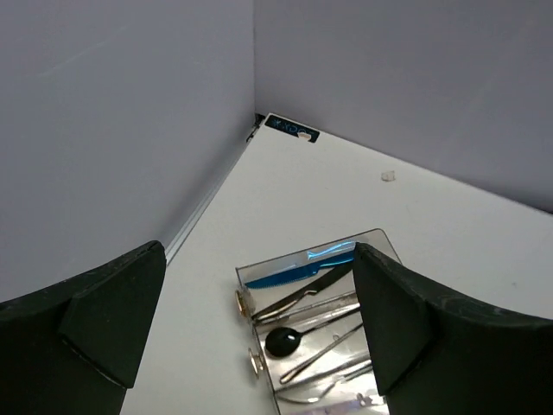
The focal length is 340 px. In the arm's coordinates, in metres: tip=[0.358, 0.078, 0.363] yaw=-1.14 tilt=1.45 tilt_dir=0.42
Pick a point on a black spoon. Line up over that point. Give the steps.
Black spoon: pixel (286, 341)
Where the gripper would land: (252, 366)
Offset right in the picture ≈ 0.045 m
Offset up in the picture ≈ 0.031 m
Picture right, in the arm's axes = (cos(yaw), sin(yaw)) = (cos(-1.14), sin(-1.14)) = (0.418, -0.909)
Picture up, in the arm's axes = (-sin(yaw), cos(yaw)) = (0.909, 0.418)
Move = offset right × picture right + offset up × picture up = 0.045 × (0.418, -0.909) + 0.031 × (0.909, 0.418) = (0.047, -0.028) m
New position = tip + move = (0.358, 0.078) + (0.047, -0.028) = (0.405, 0.050) m
Length of the move = √(0.047² + (-0.028)²) = 0.055 m
Already lined up (within 0.02 m)? 0.055 ≥ 0.02, so no
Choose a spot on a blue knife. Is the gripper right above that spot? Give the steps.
Blue knife: pixel (302, 269)
Where the gripper would land: (252, 366)
Offset right in the picture ≈ 0.074 m
Offset up in the picture ≈ 0.139 m
Picture right, in the arm's axes = (cos(yaw), sin(yaw)) = (cos(-1.14), sin(-1.14)) = (0.418, -0.909)
Picture up, in the arm's axes = (-sin(yaw), cos(yaw)) = (0.909, 0.418)
Move = offset right × picture right + offset up × picture up = 0.074 × (0.418, -0.909) + 0.139 × (0.909, 0.418) = (0.157, -0.009) m
New position = tip + move = (0.358, 0.078) + (0.157, -0.009) = (0.515, 0.069) m
Length of the move = √(0.157² + (-0.009)²) = 0.157 m
Lined up (within 0.02 m)? 0.157 ≥ 0.02, so no
